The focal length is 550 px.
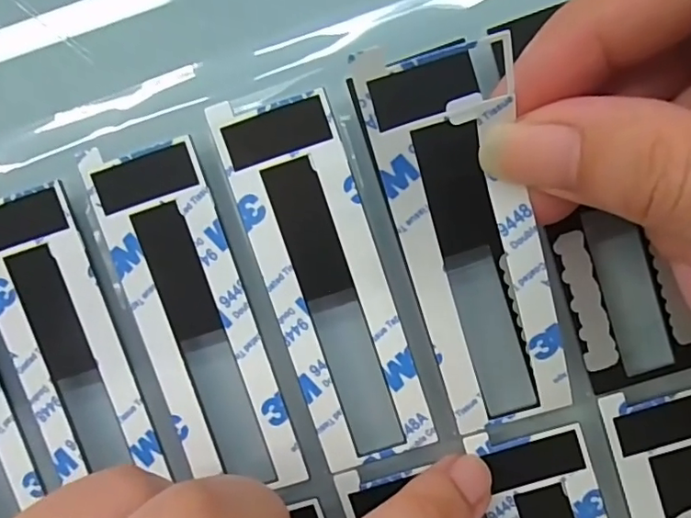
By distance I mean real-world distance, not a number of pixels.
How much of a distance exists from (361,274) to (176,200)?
0.046 metres

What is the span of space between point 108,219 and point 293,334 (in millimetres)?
51

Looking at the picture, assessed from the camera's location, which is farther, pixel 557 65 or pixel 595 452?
pixel 595 452

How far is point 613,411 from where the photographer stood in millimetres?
130

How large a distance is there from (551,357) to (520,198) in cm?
3.8

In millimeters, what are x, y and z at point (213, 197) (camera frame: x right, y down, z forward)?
(-31, -14, 129)

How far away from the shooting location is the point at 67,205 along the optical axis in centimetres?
13.0

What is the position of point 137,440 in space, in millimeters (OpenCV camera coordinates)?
(-51, 44, 135)

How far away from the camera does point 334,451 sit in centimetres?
13.3

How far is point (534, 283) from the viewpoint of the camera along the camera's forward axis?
0.116m

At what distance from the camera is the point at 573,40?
9.4 centimetres

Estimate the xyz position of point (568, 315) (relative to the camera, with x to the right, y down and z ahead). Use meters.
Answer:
(0.052, 0.013, 0.128)

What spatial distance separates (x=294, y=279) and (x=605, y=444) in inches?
3.28

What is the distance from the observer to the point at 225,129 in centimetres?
12.6

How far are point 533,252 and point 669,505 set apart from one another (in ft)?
0.242

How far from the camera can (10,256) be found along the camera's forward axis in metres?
0.132

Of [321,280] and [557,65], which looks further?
[321,280]

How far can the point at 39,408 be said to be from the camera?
0.135 m

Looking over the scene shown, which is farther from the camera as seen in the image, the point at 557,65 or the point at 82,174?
the point at 82,174

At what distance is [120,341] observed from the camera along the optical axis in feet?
0.438
